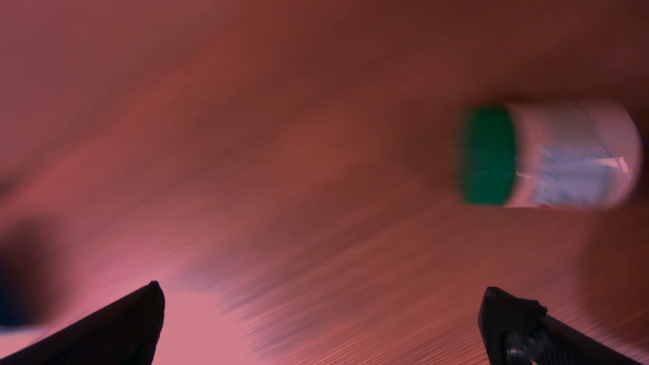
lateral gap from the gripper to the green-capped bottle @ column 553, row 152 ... 128 mm right
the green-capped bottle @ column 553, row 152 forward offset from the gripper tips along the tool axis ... 101 mm
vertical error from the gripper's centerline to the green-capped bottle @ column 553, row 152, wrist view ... 10 mm up
